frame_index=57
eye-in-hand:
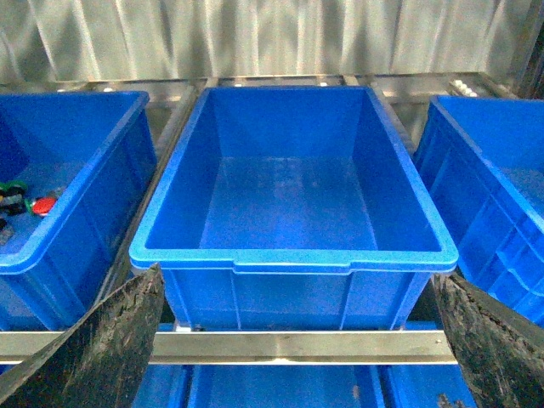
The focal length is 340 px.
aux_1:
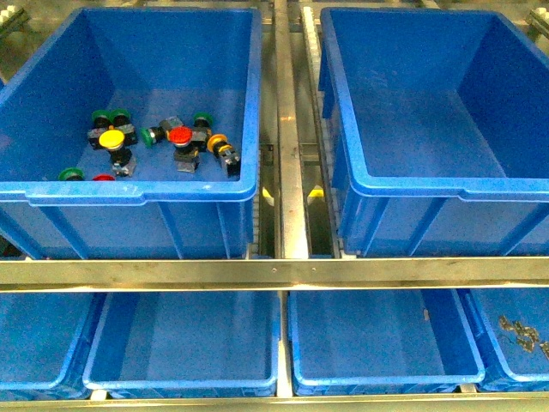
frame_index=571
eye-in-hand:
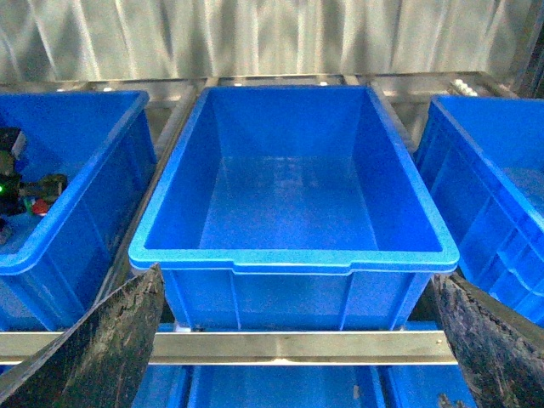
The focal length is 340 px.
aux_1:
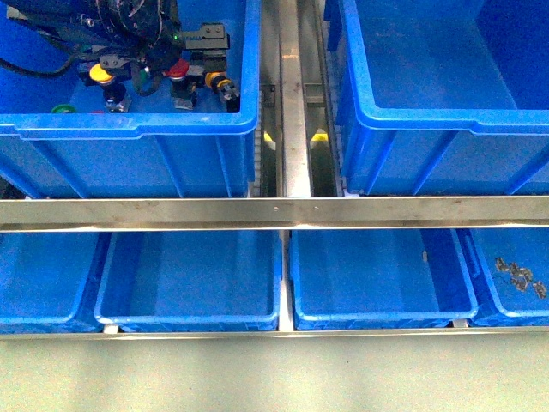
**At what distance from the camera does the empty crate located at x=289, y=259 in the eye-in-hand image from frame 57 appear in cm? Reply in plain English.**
I'd say 34.5 centimeters.

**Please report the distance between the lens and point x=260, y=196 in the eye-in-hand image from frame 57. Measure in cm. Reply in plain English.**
About 69.6 centimeters from the camera.

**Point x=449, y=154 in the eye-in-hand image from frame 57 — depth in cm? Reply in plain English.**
Somewhere near 58.1 centimeters.

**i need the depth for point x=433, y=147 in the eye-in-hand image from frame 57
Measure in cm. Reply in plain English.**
Around 64.5 centimeters.

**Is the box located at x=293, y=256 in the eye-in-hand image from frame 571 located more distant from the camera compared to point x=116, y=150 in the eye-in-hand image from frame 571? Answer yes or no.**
no

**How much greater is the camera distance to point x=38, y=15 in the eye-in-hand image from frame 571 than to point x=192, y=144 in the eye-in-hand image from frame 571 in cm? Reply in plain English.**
57.5 centimeters.

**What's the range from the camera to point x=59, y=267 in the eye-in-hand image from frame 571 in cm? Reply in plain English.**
Close to 41.9 centimeters.

